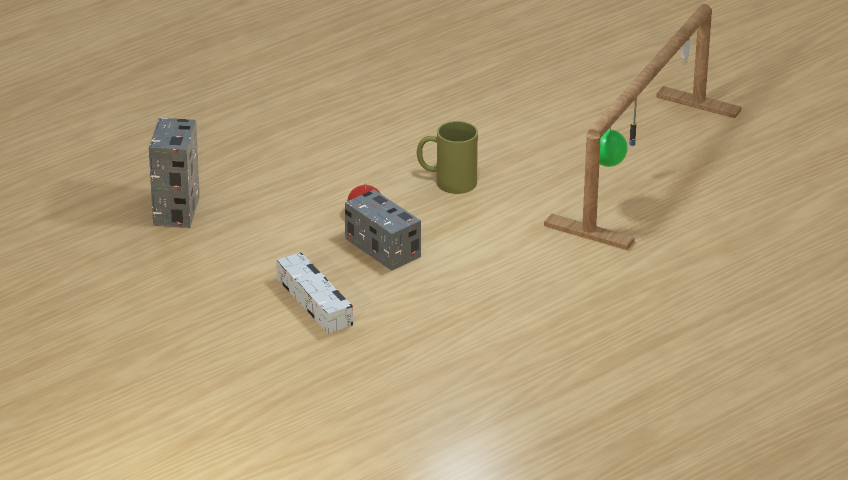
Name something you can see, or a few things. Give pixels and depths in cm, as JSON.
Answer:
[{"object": "box", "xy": [314, 292], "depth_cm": 467.9}]

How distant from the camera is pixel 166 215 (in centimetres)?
490.0

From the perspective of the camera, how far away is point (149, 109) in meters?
5.238

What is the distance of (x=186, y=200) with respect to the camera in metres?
4.878

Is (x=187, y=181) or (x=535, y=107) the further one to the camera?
(x=535, y=107)

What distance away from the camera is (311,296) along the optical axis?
4670mm

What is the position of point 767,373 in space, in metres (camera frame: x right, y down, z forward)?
(0.560, 0.218, 4.570)

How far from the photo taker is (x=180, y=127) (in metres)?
4.878

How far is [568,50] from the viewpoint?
5.429 meters

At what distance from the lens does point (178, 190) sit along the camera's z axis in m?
4.868

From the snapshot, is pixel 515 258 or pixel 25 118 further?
pixel 25 118

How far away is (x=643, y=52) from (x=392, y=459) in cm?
134.8

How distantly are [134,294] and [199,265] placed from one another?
0.446 ft

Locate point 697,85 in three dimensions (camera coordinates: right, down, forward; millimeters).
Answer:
(510, -288, 5229)

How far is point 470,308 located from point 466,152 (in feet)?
1.199

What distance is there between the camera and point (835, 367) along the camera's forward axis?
458.5cm

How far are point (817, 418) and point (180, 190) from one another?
1.182 metres

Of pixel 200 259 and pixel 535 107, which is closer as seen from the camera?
pixel 200 259
